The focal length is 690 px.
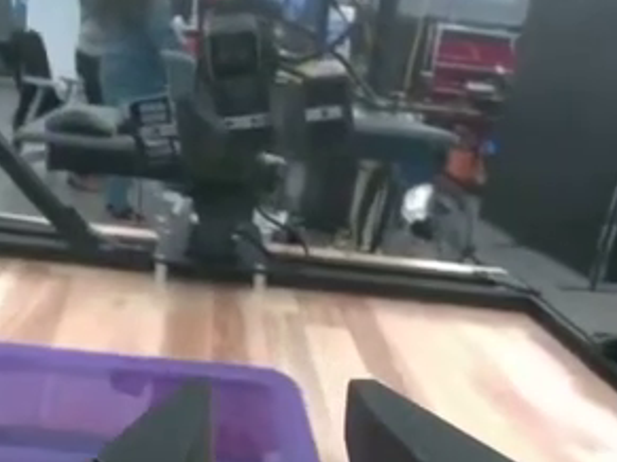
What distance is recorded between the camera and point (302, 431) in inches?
14.22

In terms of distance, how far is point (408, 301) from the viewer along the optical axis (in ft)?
2.553

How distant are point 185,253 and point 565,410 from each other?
40.4cm

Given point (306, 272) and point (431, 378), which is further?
point (306, 272)

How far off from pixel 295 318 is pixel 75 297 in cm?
22.0

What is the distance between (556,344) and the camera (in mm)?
710

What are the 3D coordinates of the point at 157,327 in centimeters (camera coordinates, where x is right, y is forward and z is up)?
(-13.8, 61.3, -8.8)

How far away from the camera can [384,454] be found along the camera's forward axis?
8.7 cm

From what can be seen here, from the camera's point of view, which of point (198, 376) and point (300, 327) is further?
point (300, 327)

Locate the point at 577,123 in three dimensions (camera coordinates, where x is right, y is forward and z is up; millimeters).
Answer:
(1569, 4349, 622)

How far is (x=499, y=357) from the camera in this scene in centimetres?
65.6

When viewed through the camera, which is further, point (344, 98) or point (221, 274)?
point (221, 274)

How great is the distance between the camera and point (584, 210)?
428.6 cm

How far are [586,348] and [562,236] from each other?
12.966 feet

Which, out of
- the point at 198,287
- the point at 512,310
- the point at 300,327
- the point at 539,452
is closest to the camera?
the point at 539,452

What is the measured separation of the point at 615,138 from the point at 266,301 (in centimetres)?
386.0

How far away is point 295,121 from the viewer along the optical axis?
0.601m

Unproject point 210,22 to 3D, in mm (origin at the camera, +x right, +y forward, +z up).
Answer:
(-82, 576, 172)

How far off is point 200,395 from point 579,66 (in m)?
4.643

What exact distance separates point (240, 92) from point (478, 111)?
14.503 feet

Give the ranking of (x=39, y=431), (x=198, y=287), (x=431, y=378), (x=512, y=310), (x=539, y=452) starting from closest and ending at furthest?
(x=39, y=431), (x=539, y=452), (x=431, y=378), (x=198, y=287), (x=512, y=310)

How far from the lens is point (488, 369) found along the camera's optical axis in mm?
616

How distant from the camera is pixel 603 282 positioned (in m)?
4.139
